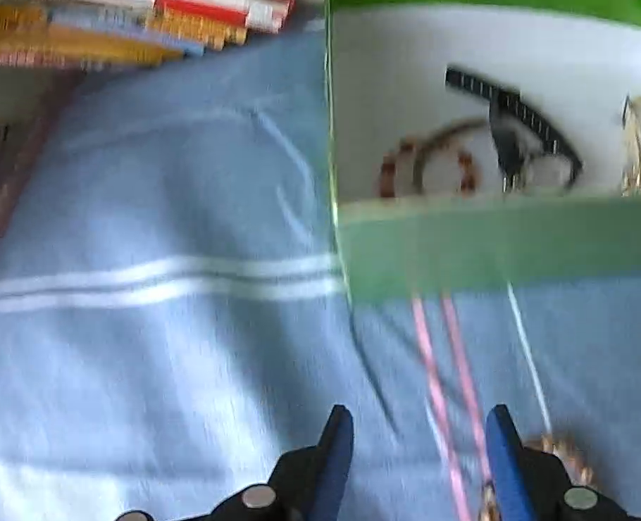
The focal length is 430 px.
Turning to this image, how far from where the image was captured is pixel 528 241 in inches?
6.13

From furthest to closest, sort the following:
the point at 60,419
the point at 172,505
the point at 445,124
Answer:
the point at 445,124, the point at 60,419, the point at 172,505

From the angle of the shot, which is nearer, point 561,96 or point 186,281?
point 186,281

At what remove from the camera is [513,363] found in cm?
17.4

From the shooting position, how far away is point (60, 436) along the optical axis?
0.616 ft

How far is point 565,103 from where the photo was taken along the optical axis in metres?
0.249

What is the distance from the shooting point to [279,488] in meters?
0.081

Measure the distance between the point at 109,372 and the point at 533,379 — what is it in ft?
0.679

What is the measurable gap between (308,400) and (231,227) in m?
0.102

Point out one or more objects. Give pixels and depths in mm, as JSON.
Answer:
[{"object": "blue cloth", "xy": [136, 352], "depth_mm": 203}, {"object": "green box", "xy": [558, 253], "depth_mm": 164}]

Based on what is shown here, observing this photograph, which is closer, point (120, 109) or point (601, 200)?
point (601, 200)

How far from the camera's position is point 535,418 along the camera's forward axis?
0.160m

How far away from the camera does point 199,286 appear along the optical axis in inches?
8.33

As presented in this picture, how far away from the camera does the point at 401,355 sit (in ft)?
0.604

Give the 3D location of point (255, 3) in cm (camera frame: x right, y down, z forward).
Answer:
(-6.1, -19.9, 29.4)

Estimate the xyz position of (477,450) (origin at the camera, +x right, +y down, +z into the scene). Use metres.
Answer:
(0.063, 0.079, 0.158)

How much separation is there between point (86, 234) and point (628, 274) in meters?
0.316

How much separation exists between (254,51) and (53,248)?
202mm
